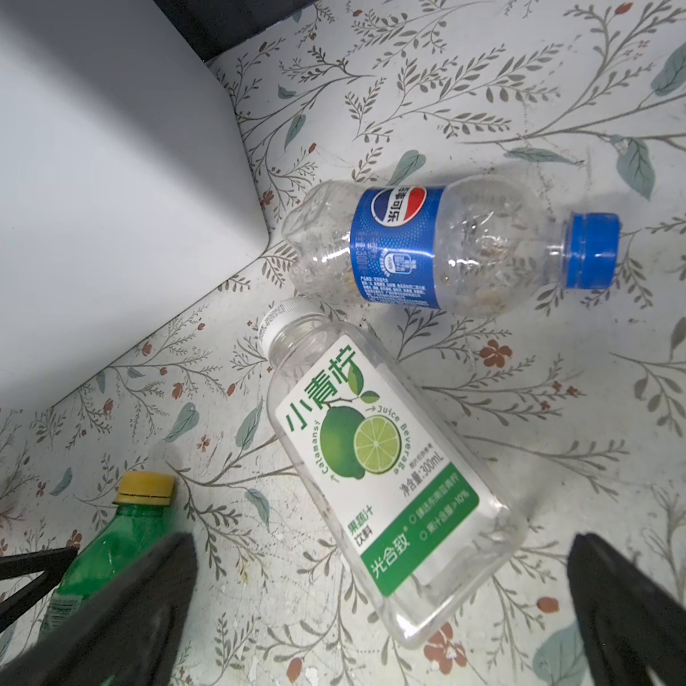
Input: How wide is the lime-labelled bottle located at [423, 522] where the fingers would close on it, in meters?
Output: 0.067
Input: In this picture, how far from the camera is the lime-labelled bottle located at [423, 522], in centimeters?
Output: 14.7
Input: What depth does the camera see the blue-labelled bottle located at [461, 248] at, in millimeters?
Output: 162
